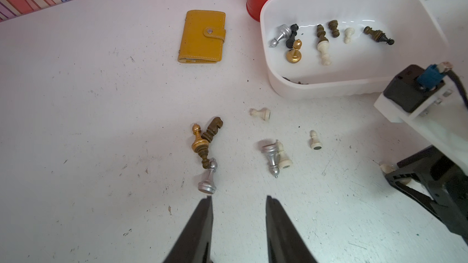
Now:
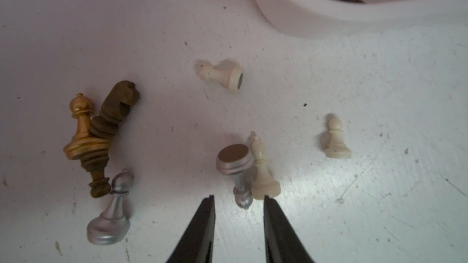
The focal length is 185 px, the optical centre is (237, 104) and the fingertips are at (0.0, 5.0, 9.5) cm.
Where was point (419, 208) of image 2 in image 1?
[364, 176]
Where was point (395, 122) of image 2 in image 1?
[341, 133]
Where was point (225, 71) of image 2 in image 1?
[263, 111]
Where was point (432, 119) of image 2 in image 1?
[358, 132]
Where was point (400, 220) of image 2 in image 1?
[356, 183]
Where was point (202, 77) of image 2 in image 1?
[252, 115]
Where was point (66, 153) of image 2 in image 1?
[192, 146]
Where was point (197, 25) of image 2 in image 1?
[248, 95]
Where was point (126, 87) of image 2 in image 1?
[219, 119]
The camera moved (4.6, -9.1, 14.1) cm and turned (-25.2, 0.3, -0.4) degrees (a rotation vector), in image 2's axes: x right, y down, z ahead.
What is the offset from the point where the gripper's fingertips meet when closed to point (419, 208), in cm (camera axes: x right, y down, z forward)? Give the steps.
In image 1: (364, 176)
Lens distortion: small
With the camera's turn undone = (364, 176) rotated by (25.2, -0.3, 0.4) degrees = (354, 92)
Parallax in y = 92 − 208 = -116 px
Pixels from centre = 92 − 104 = -12 px
Depth = (focal length × move down − pixels from centre × move ahead) / parallax = (185 × (-9.1) − (-12) × 14.1) / (-116) = (-1683.5 − (-169.2)) / (-116) = -1514.3 / (-116) = 13.1 cm
Right of the camera ≈ 12.9 cm
Down from the camera ≈ 7.0 cm
From the fingertips = (right, down, depth) − fingertips = (12.9, 7.0, 13.1) − (0.0, 5.0, 9.5) = (12.9, 2.0, 3.6) cm
Between the fingers? no
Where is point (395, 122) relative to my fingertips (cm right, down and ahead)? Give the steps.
In image 1: (341, 133)
Lens distortion: small
With the camera's turn undone = (341, 133) rotated by (25.2, -0.3, 0.4) degrees = (343, 51)
Parallax in y = 51 − 122 = -71 px
Pixels from centre = 51 − 104 = -53 px
Depth = (focal length × move down − pixels from centre × move ahead) / parallax = (185 × (-9.1) − (-53) × 14.1) / (-71) = (-1683.5 − (-747.3)) / (-71) = -936.2 / (-71) = 13.2 cm
Right of the camera = (x − centre x) × depth / focal length = (395 − 237) × 13.2 / 185 = 11.3 cm
Down from the camera = (y − centre y) × depth / focal length = (122 − 104) × 13.2 / 185 = 1.3 cm
From the fingertips = (right, down, depth) − fingertips = (11.3, 1.3, 13.2) − (0.0, 5.0, 9.5) = (11.3, -3.7, 3.7) cm
Between the fingers? no
